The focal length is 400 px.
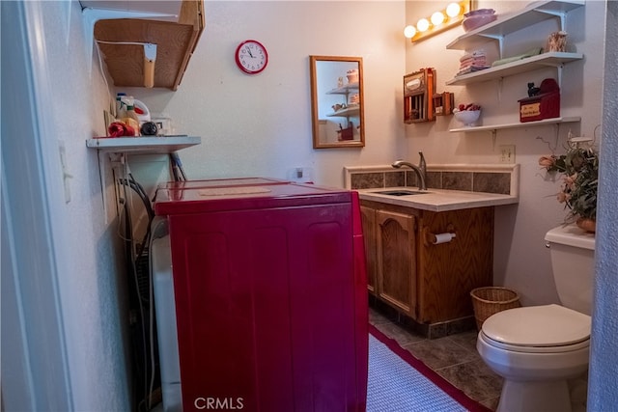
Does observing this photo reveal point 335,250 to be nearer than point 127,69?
Yes

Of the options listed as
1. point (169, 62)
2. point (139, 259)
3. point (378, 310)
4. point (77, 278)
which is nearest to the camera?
point (77, 278)

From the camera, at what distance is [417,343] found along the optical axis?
92.1 inches

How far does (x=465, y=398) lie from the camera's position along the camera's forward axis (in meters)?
1.80

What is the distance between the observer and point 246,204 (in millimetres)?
1087

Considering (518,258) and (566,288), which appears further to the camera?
(518,258)

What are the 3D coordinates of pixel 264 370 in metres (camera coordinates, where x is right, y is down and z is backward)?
(-0.13, 0.46, -1.13)

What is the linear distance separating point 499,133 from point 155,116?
217cm

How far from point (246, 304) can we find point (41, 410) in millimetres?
545

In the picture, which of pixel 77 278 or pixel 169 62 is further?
pixel 169 62

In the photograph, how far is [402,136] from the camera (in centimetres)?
323

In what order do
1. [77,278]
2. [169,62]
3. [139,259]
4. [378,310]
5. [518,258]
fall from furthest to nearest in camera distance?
1. [378,310]
2. [518,258]
3. [169,62]
4. [139,259]
5. [77,278]

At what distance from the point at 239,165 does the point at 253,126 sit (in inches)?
11.5

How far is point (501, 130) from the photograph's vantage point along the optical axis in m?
2.39

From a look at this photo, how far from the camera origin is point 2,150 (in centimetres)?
54

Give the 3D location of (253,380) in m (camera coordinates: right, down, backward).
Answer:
(-0.16, 0.49, -1.12)

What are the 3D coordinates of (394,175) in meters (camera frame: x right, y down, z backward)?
(0.70, -0.25, -3.24)

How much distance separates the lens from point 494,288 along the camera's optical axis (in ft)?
7.91

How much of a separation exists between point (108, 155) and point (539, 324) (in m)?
1.80

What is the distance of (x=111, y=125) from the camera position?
1326mm

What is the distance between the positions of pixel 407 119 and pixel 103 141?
2.42 metres

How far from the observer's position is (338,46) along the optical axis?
2.98 m

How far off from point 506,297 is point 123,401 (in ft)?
6.85
